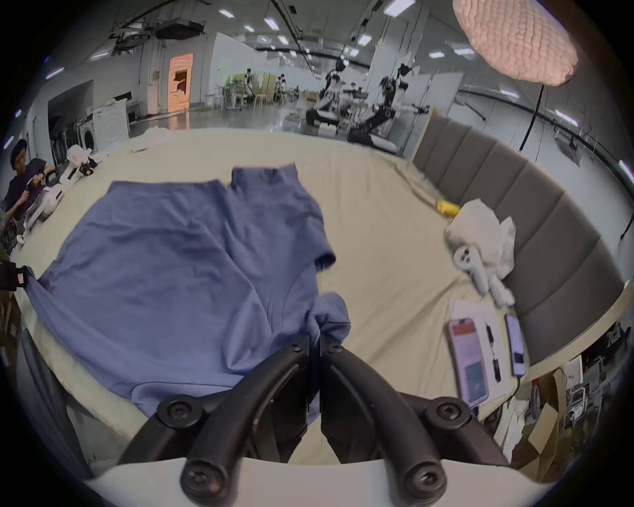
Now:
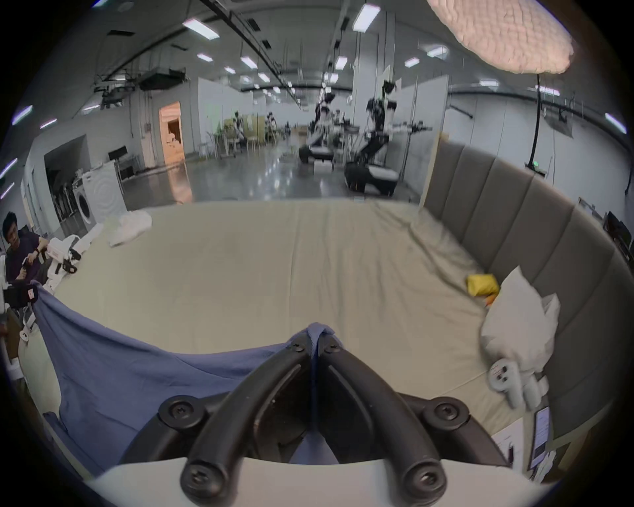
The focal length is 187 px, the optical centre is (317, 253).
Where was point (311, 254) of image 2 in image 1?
[318, 161]
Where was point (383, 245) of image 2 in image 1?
[373, 170]
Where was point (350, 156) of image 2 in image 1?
[355, 125]
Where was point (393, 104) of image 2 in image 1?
[405, 85]
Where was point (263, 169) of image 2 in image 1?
[267, 126]
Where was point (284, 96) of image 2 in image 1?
[299, 61]
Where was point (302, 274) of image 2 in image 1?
[311, 168]
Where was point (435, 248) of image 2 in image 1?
[414, 181]
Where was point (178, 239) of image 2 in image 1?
[206, 144]
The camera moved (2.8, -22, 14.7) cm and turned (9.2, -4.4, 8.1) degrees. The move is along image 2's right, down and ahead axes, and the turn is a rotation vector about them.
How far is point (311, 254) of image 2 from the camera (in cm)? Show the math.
Match in image 1: (318, 161)
Lens distortion: too large to triangulate
Depth by eye ≈ 48.7 cm
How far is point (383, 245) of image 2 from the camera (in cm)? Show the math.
Match in image 1: (373, 170)
Lens distortion: too large to triangulate
Depth by eye ≈ 53.6 cm
